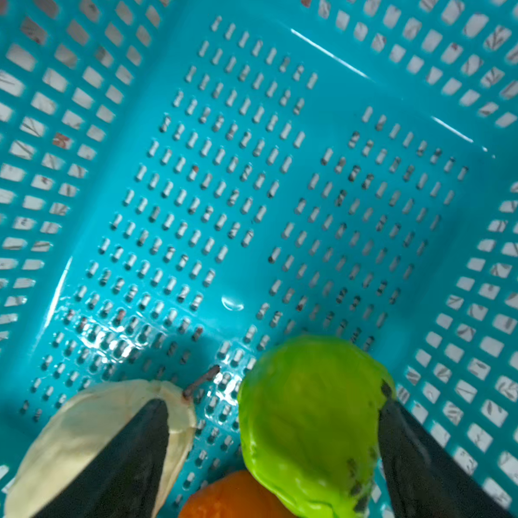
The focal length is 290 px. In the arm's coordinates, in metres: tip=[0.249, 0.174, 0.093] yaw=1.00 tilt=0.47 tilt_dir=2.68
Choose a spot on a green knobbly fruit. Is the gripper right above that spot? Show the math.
Green knobbly fruit: pixel (307, 416)
Going straight down, the gripper lands at: (278, 342)
Gap right in the image: about 0.013 m
Gap up in the image: about -0.007 m
Image right, in the arm's axes = (cos(yaw), sin(yaw)) = (cos(1.00), sin(1.00)) = (0.540, 0.841)
Image up, in the arm's axes = (-sin(yaw), cos(yaw)) = (-0.841, 0.540)
Move = gap right * image right + gap up * image up = 0.013 * (0.540, 0.841) + (-0.007) * (-0.841, 0.540) = (0.013, 0.007) m
Goal = tip + move = (0.249, 0.174) + (0.013, 0.007) = (0.262, 0.181) m
Length of the move = sqrt(0.013^2 + 0.007^2) = 0.015 m
Lined up (within 0.02 m)? 0.015 < 0.02, so yes
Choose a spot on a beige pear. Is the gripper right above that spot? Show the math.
Beige pear: pixel (86, 431)
Going straight down, the gripper lands at: (278, 342)
Gap right in the image: about -0.082 m
Gap up in the image: about -0.023 m
Image right, in the arm's axes = (cos(yaw), sin(yaw)) = (cos(1.00), sin(1.00)) = (0.540, 0.841)
Image up, in the arm's axes = (-sin(yaw), cos(yaw)) = (-0.841, 0.540)
Move = gap right * image right + gap up * image up = -0.082 * (0.540, 0.841) + (-0.023) * (-0.841, 0.540) = (-0.025, -0.081) m
Goal = tip + move = (0.249, 0.174) + (-0.025, -0.081) = (0.224, 0.093) m
Length of the move = sqrt((-0.025)^2 + (-0.081)^2) = 0.085 m
Lined up (within 0.02 m)? 0.085 >= 0.02, so no
